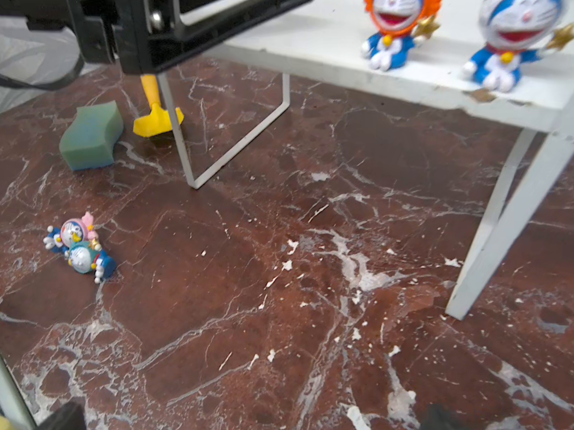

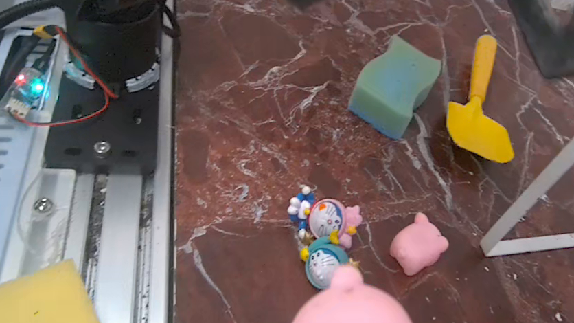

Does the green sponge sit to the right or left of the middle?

right

